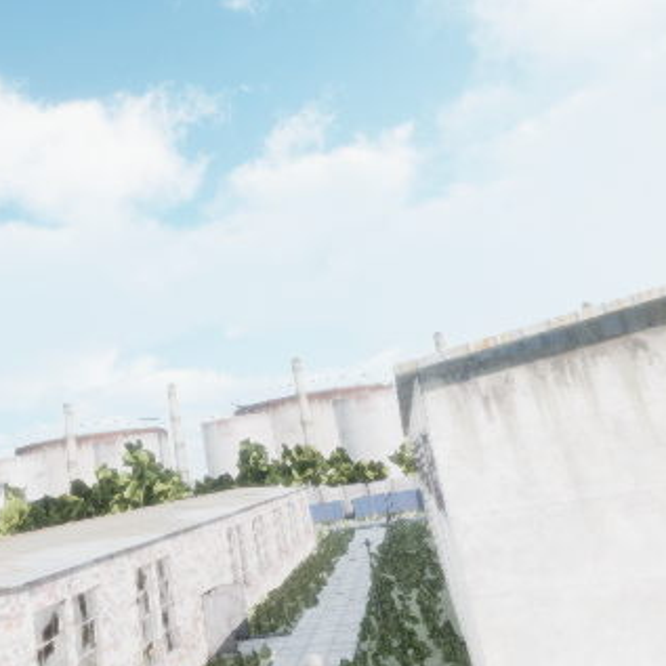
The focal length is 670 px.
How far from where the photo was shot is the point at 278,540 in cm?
4648

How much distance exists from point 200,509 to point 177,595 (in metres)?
11.6

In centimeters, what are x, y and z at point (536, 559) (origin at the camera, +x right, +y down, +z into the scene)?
(335, 390, 1291)

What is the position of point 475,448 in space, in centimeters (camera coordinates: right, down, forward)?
(245, 208, 1329)

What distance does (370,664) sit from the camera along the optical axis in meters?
24.0

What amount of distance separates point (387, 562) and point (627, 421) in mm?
32176

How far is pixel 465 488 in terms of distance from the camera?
519 inches

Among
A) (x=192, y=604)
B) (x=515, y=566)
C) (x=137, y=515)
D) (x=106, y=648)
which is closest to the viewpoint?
(x=515, y=566)

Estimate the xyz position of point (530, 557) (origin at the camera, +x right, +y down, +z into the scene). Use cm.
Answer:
(325, 388, 1293)

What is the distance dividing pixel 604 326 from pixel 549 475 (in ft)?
9.54

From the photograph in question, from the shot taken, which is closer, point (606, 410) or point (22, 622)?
point (606, 410)

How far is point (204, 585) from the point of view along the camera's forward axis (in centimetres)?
2845

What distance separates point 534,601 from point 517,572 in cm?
51

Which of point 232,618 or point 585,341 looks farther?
point 232,618

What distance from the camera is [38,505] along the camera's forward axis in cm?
4595

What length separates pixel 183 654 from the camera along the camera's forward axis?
24601 millimetres

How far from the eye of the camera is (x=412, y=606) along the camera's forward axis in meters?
32.2

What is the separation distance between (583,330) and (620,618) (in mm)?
4863

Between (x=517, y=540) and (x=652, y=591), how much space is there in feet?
6.97

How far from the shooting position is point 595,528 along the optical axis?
509 inches

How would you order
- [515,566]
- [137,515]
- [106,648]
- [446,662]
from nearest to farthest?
[515,566] < [106,648] < [446,662] < [137,515]

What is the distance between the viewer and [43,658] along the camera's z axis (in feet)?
96.6

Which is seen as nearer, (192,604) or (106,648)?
(106,648)
